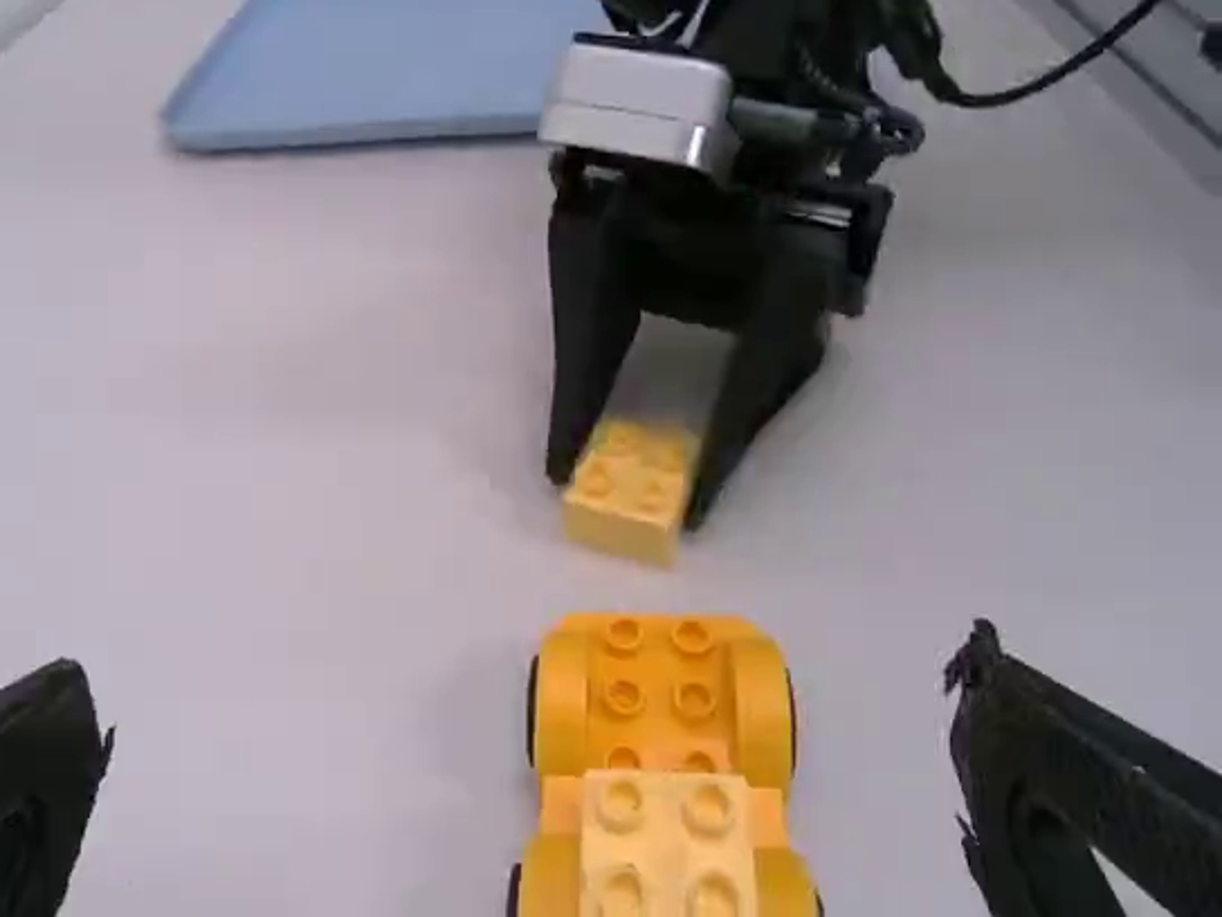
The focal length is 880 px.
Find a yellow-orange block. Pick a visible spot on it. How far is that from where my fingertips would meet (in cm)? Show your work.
Where the fingertips would meet: at (527, 704), depth ≈ 9.5 cm
Yellow-orange block: at (625, 500), depth ≈ 25.1 cm
Ahead = object depth - fingertip depth = 25.1 - 9.5 = 15.6 cm
Right of the fingertips ≈ 2.9 cm
Down from the fingertips ≈ -0.2 cm
Distance = √(ahead² + right² + down²) = √(15.6² + 2.9² + (-0.2)²) = 15.9 cm
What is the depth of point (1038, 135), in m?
0.420
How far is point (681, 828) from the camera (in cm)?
16.3
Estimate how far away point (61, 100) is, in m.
0.535
